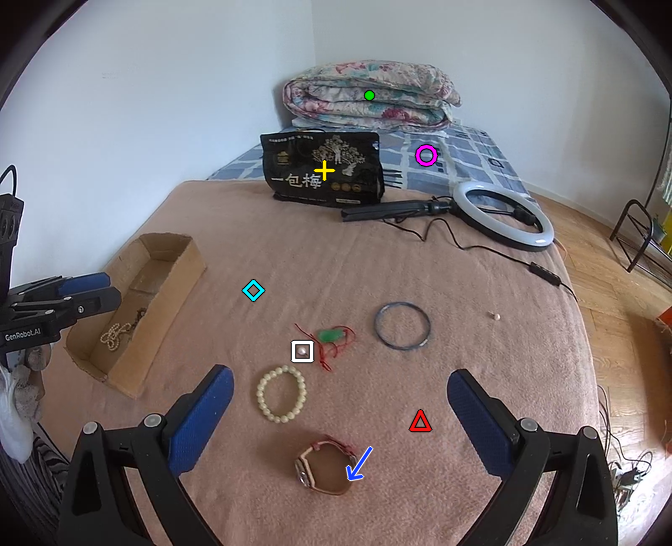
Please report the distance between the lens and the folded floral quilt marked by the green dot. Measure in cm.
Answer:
82.3
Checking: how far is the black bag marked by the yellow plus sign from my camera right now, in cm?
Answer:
43.7
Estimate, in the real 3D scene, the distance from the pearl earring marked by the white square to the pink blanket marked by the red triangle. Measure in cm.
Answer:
15.1
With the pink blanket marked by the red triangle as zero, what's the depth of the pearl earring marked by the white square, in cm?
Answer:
5.6
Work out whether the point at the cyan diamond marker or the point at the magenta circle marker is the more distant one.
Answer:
point at the magenta circle marker
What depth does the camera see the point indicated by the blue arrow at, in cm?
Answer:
19.6
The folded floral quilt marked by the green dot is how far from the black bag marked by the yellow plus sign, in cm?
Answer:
71.2
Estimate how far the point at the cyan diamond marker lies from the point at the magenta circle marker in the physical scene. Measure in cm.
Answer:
70.1
